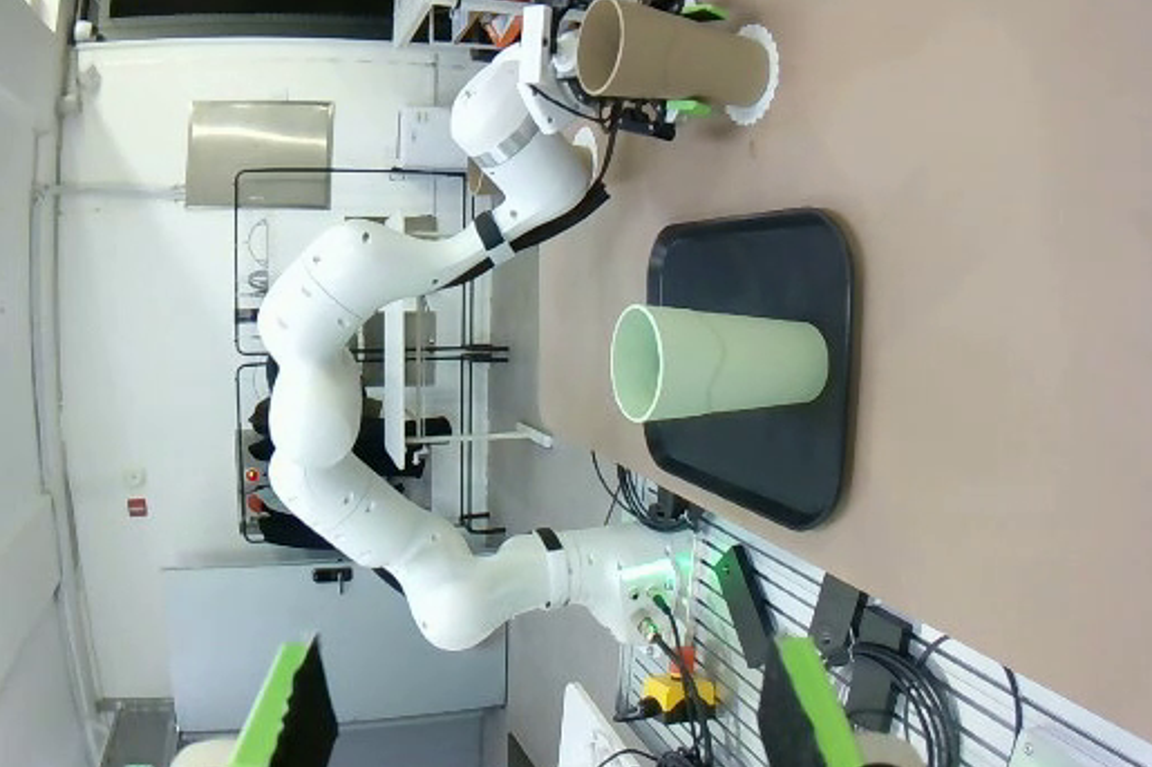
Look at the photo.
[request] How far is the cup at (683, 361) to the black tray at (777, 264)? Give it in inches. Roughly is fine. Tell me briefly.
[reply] Between the cup at (683, 361) and the black tray at (777, 264), the distance is 7 inches.
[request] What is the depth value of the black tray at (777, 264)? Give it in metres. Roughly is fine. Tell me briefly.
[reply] The black tray at (777, 264) sits 0.66 metres from the camera.
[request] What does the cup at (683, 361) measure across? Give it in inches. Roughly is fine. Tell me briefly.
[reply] In reality, the cup at (683, 361) is 3 inches wide.
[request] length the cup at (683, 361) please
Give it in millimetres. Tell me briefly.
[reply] Measured end to end, the cup at (683, 361) is approximately 176 millimetres.
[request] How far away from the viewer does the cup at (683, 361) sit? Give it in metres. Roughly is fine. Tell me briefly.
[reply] The camera is separated from the cup at (683, 361) by 0.55 metres.
